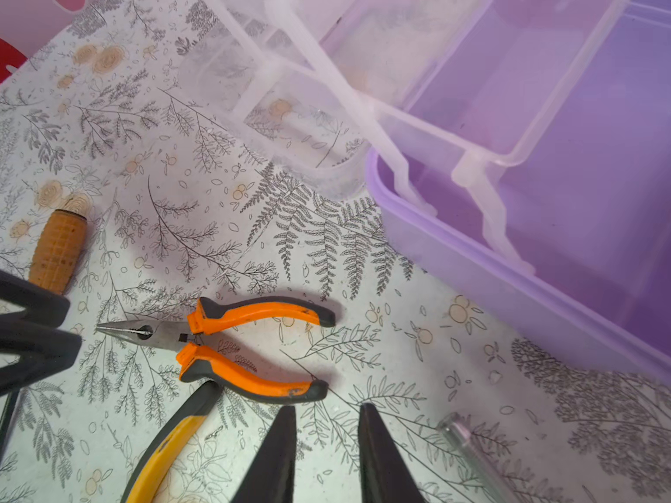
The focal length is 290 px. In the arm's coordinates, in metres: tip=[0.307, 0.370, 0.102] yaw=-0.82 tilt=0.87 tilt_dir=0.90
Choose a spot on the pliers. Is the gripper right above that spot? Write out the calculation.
Pliers: pixel (202, 362)
Going straight down, the gripper lands at: (350, 405)
Error right in the picture ≈ -0.087 m
Error up in the picture ≈ 0.022 m
Picture right, in the arm's axes = (cos(yaw), sin(yaw)) = (cos(-0.82), sin(-0.82)) = (0.682, -0.731)
Picture up, in the arm's axes = (-sin(yaw), cos(yaw)) = (0.731, 0.682)
Move = error right × picture right + error up × picture up = -0.087 × (0.682, -0.731) + 0.022 × (0.731, 0.682) = (-0.043, 0.079) m
New position = tip + move = (0.307, 0.370) + (-0.043, 0.079) = (0.264, 0.449) m
Distance to move = √((-0.043)² + 0.079²) = 0.090 m
Lined up (within 0.02 m)? 0.090 ≥ 0.02, so no
